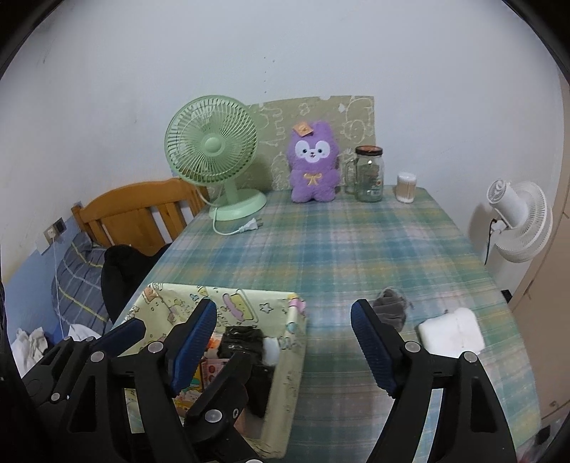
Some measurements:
> What is the direct line distance between the grey cloth seen at (390, 308) and the swab pot seen at (406, 187) in centimeters?
39.7
> Does the purple plush seen at (314, 167) appear deeper in the image than the wooden headboard seen at (135, 210)? Return a boolean.
False
> the depth at the swab pot seen at (406, 187) in centimeters?
49.2
> Estimate depth: pixel (164, 169). Use centimeters.
67.3
> What's the spatial distance between the wooden headboard seen at (135, 210) and the purple plush seen at (314, 167) in centimeters?
74.0
> What is the direct line distance between pixel (98, 257) and pixel (230, 140) in centimeters?
91.3
> How far from pixel (184, 253) is the green fan seen at (214, 157) in centimeters?
22.7
> Of the grey cloth seen at (390, 308) and the green fan seen at (214, 157), which sits deeper in the scene?
green fan
